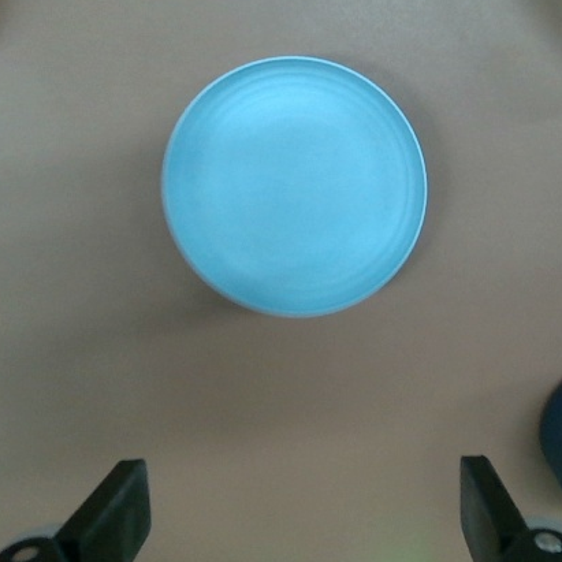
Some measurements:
Left or right: which way must the jaws travel to line up with the light blue plate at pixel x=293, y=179? Answer in a sentence. The lateral correction needed for the light blue plate is to the left.
Measured only along the gripper's pointing direction, how far away from the fingertips is the light blue plate? Answer in a sentence. Along where the gripper points, the separation between its tips and the light blue plate is 10.3 inches.
Tell me whether the hand should shift up or down, as the wrist camera sees it, to point at the light blue plate. Answer in a sentence. The gripper, to aim squarely at the light blue plate, must move in the image up.
